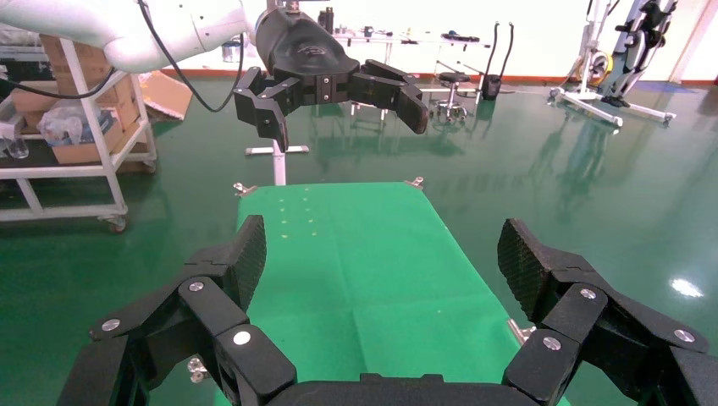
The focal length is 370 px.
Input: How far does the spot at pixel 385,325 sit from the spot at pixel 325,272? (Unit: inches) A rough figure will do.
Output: 9 inches
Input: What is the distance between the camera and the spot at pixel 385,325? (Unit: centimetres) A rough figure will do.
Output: 81 centimetres
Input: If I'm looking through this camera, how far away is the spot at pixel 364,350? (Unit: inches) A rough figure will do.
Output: 29 inches
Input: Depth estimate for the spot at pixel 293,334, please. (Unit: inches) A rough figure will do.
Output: 31 inches
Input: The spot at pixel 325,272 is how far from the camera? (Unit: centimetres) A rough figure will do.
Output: 94 centimetres
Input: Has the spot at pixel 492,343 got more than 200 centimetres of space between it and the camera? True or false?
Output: false
